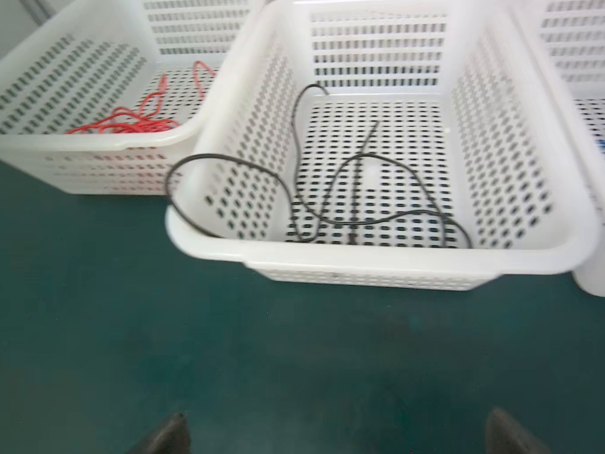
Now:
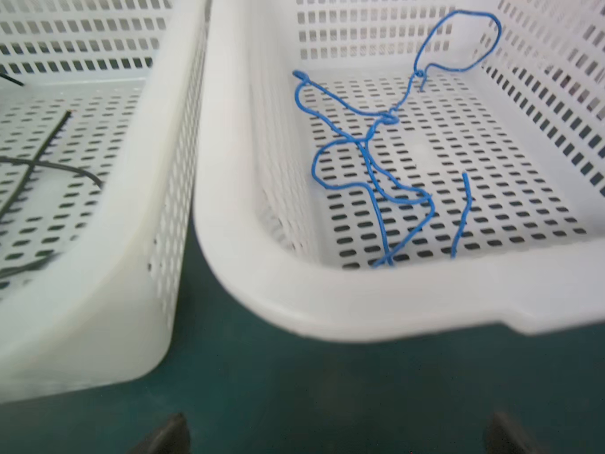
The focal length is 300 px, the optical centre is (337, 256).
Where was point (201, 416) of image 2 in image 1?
[499, 319]
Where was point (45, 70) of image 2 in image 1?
[343, 85]
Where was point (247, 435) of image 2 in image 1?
[528, 334]
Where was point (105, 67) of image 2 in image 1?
[381, 84]
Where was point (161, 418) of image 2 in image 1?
[477, 314]
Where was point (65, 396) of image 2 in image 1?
[420, 292]
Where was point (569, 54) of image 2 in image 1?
out of view
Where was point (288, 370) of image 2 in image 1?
[547, 307]
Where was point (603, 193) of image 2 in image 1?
out of view
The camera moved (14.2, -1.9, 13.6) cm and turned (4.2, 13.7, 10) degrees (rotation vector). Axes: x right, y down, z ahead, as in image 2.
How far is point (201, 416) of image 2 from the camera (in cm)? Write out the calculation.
Same point in image 1: (499, 319)
Lens distortion: small, but non-square pixels can throw off triangulation
Estimated depth: about 13.6 cm
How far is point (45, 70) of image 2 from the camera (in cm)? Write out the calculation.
Same point in image 1: (343, 85)
Lens distortion: small, but non-square pixels can throw off triangulation
Estimated depth: about 27.2 cm
